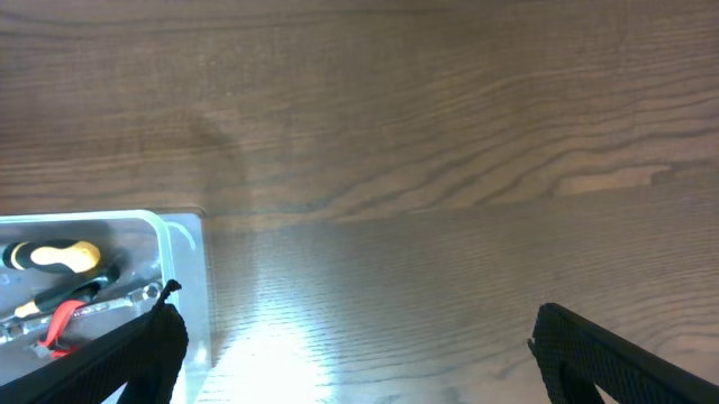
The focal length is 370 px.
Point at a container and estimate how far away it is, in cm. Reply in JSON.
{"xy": [158, 239], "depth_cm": 34.8}
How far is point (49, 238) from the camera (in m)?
0.34
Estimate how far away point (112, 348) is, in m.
0.07
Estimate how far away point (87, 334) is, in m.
0.35
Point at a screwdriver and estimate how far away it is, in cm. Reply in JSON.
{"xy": [63, 257], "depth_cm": 31.7}
